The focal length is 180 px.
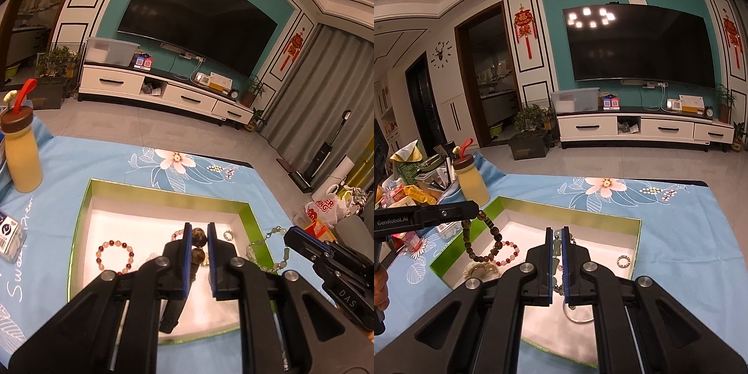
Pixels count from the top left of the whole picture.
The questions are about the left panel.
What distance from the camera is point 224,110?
192.3cm

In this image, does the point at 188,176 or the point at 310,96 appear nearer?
the point at 188,176

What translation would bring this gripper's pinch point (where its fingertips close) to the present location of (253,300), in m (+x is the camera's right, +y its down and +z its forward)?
(0.016, 0.011, -0.079)

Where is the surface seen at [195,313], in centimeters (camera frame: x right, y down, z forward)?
(0.9, 18.5, 21.0)

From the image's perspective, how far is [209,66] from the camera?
172.8 cm

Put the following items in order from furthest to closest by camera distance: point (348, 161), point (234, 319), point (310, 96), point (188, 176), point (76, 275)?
point (310, 96)
point (348, 161)
point (188, 176)
point (234, 319)
point (76, 275)

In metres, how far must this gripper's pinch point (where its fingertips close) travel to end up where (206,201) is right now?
0.164

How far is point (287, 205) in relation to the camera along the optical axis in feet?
4.659

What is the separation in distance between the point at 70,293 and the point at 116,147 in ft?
1.136

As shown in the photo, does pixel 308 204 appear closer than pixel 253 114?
Yes

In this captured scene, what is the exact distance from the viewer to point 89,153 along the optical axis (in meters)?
0.350

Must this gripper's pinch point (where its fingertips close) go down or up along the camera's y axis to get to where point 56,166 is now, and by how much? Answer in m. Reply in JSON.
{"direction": "up", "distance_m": 0.071}

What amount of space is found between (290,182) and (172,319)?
2.042 m

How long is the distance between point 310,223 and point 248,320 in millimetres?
837

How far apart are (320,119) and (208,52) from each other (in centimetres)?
165.6

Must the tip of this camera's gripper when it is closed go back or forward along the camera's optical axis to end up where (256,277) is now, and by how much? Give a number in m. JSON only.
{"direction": "back", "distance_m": 0.066}

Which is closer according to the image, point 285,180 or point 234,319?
point 234,319

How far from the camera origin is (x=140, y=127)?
1.410 meters

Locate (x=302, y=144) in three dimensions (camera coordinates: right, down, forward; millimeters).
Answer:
(1571, -571, 1988)

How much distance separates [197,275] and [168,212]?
0.384 ft

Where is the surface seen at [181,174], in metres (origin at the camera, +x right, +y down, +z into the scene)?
(-0.015, -0.031, 0.428)

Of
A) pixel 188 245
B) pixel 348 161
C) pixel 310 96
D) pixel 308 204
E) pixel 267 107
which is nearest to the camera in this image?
pixel 188 245

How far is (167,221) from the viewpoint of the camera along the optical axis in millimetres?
313

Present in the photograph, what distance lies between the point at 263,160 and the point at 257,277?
2.063m

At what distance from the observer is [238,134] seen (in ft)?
7.146

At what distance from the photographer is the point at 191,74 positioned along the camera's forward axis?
5.746ft

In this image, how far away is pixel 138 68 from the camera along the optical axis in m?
1.336
